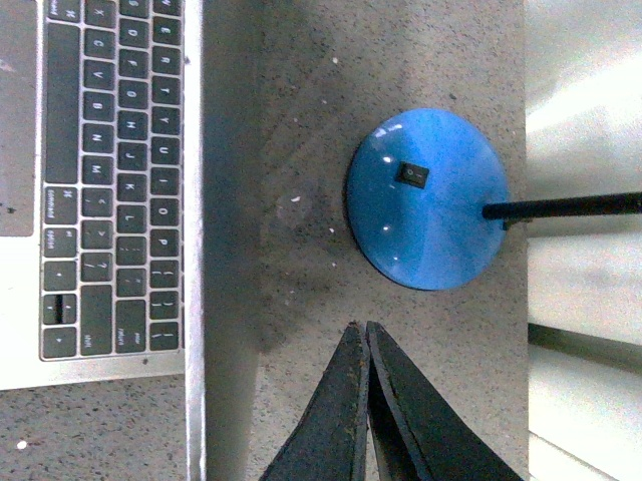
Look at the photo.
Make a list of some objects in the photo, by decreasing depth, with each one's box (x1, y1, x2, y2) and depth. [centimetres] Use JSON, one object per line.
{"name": "blue round lid", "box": [346, 109, 509, 290], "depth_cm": 27.8}
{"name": "silver laptop", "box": [0, 0, 260, 389], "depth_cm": 24.5}

